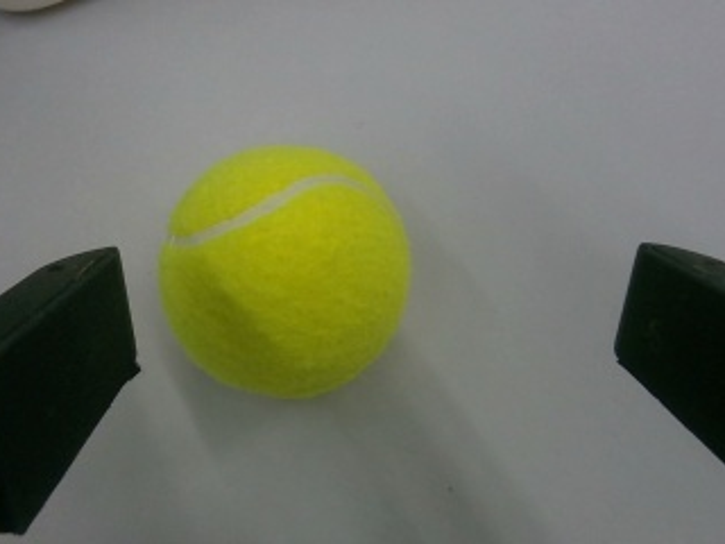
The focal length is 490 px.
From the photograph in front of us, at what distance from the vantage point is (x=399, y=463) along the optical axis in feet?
0.485

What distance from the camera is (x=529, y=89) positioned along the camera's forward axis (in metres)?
0.218

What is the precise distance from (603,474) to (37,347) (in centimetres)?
15.3

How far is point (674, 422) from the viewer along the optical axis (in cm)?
15.8

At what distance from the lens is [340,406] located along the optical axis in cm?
15.4

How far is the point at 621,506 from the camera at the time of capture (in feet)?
0.481

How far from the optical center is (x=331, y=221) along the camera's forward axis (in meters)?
0.110

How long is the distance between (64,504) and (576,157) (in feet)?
0.709

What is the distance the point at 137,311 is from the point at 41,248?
1.79 inches

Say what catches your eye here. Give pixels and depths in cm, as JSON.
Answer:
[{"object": "ball", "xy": [286, 270], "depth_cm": 10.6}]

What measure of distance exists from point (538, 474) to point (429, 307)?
61mm

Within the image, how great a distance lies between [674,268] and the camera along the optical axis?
0.081 m

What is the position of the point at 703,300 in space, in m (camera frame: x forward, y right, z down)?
(0.076, 0.051, 0.004)

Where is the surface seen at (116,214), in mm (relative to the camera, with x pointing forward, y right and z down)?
(179, -92, -22)

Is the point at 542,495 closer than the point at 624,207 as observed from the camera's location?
Yes

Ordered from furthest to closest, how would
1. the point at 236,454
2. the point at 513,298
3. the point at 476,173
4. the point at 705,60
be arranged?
1. the point at 705,60
2. the point at 476,173
3. the point at 513,298
4. the point at 236,454

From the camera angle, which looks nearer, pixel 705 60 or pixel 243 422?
pixel 243 422

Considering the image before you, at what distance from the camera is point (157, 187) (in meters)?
0.185
